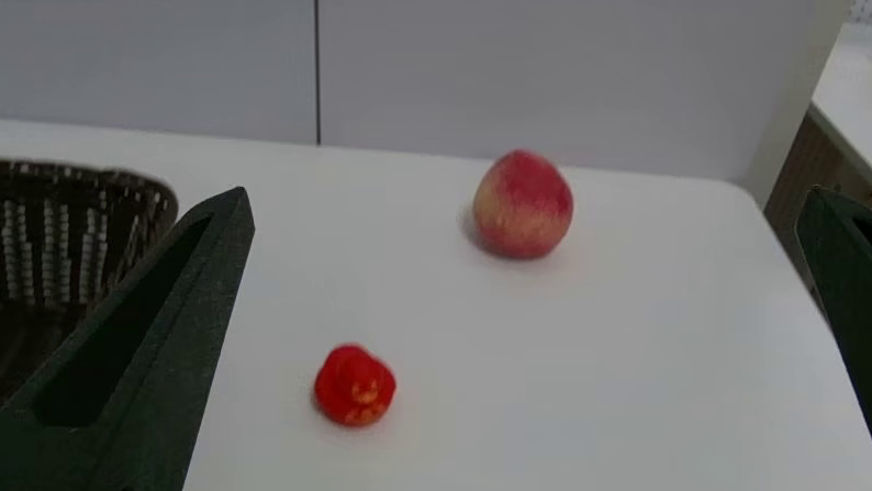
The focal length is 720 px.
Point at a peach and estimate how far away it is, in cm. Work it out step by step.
Position in the image: (522, 210)
Edge pixels: (502, 255), (545, 158)
Size in the image = sqrt((545 - 502)^2 + (255 - 158)^2) = 106 px
True size ≈ 7.7 cm
Distance from the camera = focal length * true size / size in the image = 720 * 7.7 / 106 = 52.3 cm
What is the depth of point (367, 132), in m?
0.65
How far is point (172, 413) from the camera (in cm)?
9.2
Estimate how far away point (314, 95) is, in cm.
63.1
